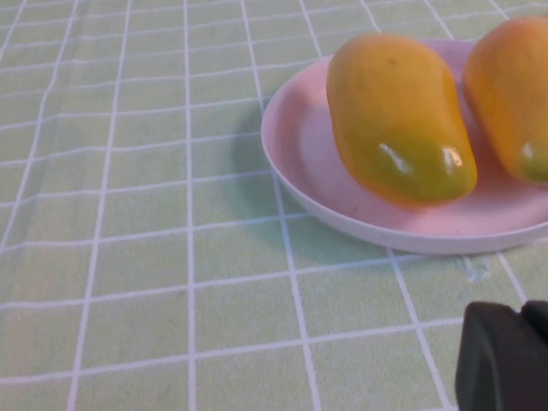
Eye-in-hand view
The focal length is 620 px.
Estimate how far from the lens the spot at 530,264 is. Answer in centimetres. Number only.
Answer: 28.6
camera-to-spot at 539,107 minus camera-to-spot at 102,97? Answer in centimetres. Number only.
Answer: -14.0
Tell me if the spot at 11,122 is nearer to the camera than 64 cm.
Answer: yep
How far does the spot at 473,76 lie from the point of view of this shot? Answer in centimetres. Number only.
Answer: 33.7
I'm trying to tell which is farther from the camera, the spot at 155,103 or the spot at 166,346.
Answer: spot at 155,103
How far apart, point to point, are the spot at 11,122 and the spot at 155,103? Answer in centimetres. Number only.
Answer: 9.6
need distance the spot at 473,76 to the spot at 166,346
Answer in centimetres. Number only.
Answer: 21.4
